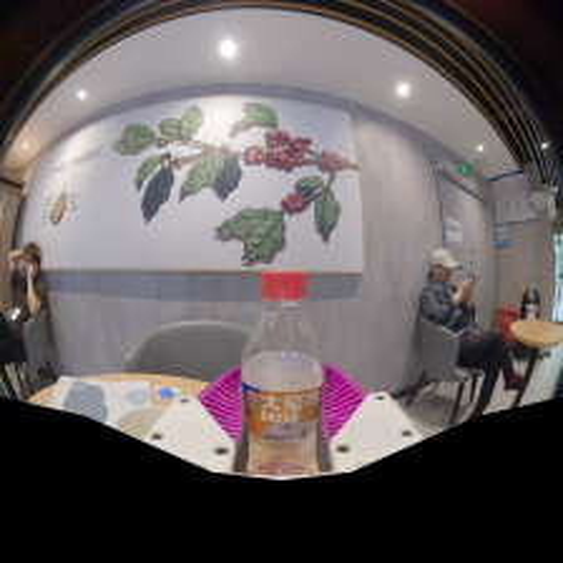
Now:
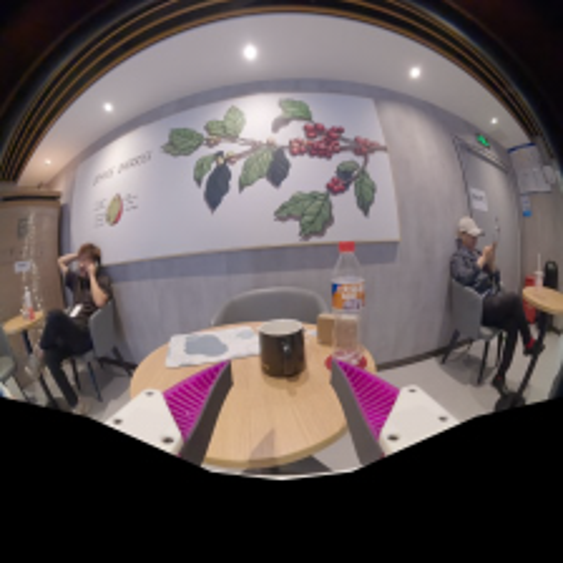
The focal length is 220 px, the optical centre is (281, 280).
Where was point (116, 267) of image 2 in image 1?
[53, 273]
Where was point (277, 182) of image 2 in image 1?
[224, 193]
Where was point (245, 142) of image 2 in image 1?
[197, 144]
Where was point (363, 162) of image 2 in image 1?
[328, 179]
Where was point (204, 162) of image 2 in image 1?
[149, 163]
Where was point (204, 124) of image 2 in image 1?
[160, 122]
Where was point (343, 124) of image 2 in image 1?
[311, 135]
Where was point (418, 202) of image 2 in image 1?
[387, 230]
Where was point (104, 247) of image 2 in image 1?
[45, 249]
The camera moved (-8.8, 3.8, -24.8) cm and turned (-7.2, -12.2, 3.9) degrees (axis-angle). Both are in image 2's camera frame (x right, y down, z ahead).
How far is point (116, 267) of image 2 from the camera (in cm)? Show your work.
In image 1: (53, 273)
Lens distortion: too large to triangulate
Depth ≈ 149.9 cm
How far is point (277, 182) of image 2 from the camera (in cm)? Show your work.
In image 1: (224, 193)
Lens distortion: too large to triangulate
Depth ≈ 134.1 cm
